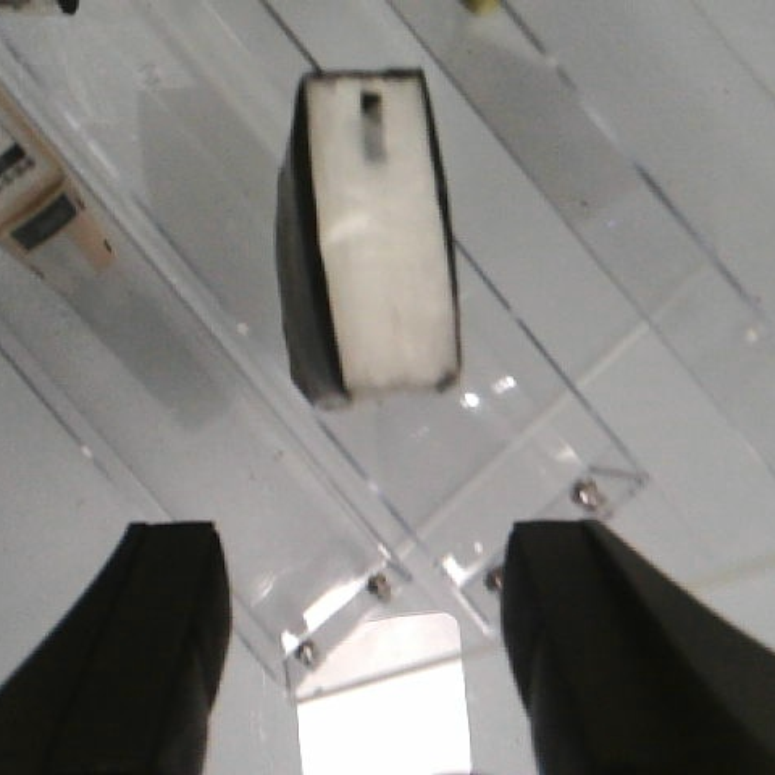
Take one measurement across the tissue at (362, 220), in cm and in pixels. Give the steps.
Actual size ≈ 5.9 cm
Edges: (348, 70), (379, 396)
Size in the image = √((379 - 348)² + (396 - 70)²) = 327 px
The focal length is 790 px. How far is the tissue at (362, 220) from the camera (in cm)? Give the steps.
Distance = focal length · actual size / size in the image = 790 · 5.9 / 327 = 14.3 cm
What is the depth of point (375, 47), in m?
0.30
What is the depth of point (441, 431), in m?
0.29
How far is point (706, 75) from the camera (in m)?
0.32
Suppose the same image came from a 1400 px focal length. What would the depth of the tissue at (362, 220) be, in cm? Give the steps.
Distance = focal length · actual size / size in the image = 1400 · 5.9 / 327 = 25.3 cm
